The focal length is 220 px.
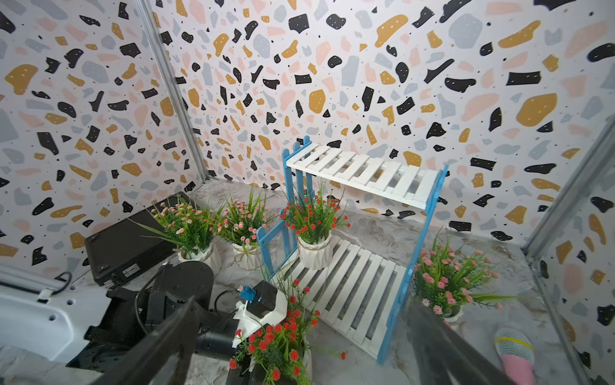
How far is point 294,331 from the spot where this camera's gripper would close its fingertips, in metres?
0.243

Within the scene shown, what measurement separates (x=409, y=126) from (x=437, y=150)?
0.097 m

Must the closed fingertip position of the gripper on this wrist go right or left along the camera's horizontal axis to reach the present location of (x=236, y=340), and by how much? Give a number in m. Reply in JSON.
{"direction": "left", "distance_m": 0.092}

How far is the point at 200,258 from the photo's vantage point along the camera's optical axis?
1.719 feet

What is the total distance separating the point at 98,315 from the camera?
9.72 inches

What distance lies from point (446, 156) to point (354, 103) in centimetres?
27.7

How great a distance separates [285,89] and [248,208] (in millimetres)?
357

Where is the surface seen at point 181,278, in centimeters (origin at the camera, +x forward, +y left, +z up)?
(26.8, 15.1, -10.2)

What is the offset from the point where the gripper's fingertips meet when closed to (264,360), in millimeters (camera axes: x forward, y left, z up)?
(189, 52, -158)

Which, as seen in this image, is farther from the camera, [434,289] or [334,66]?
[334,66]

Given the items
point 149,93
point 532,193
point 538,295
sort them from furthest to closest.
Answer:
point 149,93 > point 532,193 > point 538,295

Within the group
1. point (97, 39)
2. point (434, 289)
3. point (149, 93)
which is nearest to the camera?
point (434, 289)

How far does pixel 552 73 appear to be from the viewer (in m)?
0.421

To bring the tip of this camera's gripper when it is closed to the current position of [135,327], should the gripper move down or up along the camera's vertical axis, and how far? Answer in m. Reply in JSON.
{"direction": "down", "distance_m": 0.109}

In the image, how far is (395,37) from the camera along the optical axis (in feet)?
1.634

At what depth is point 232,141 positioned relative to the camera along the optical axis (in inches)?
33.52

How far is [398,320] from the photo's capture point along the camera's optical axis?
0.454 metres

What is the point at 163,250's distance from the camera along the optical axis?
0.618 meters

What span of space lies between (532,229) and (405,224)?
30.4cm

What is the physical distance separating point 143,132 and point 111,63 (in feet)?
0.666

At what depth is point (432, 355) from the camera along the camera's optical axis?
0.260ft

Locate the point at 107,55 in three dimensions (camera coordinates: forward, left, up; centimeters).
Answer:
(64.4, 58.6, 37.9)

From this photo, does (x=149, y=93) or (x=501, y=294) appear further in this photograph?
(x=149, y=93)

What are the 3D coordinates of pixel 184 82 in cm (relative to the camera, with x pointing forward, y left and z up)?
(79.8, 44.1, 37.4)

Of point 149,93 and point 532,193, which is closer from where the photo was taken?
point 532,193

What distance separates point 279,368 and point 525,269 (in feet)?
2.038

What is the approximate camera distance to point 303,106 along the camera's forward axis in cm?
66.7
